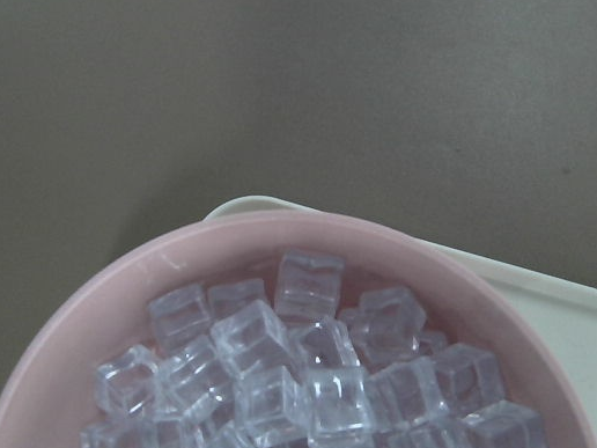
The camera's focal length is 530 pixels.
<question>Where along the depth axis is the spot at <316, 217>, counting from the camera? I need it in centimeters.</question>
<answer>around 19 cm</answer>
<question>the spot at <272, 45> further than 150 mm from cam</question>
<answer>yes</answer>
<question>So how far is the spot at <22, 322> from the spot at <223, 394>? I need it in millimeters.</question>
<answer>around 142 mm</answer>
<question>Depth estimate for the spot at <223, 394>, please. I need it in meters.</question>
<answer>around 0.21 m</answer>
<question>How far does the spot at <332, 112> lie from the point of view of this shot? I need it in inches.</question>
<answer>around 11 in</answer>
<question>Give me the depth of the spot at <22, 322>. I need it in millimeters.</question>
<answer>around 286 mm</answer>
